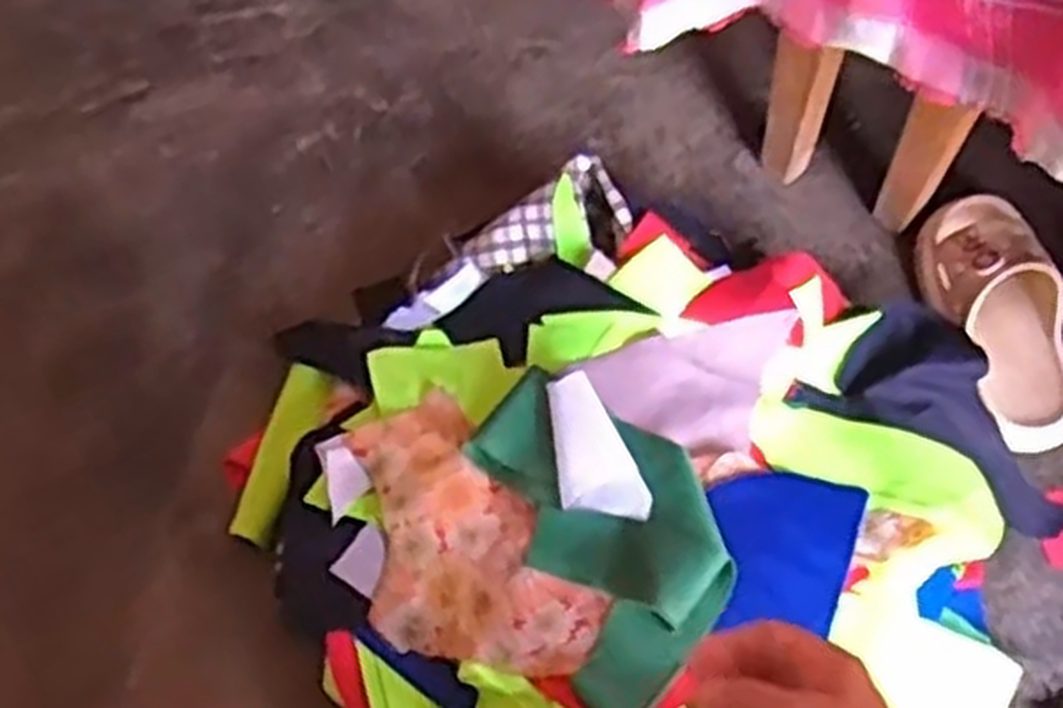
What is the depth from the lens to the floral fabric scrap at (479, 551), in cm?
79.0
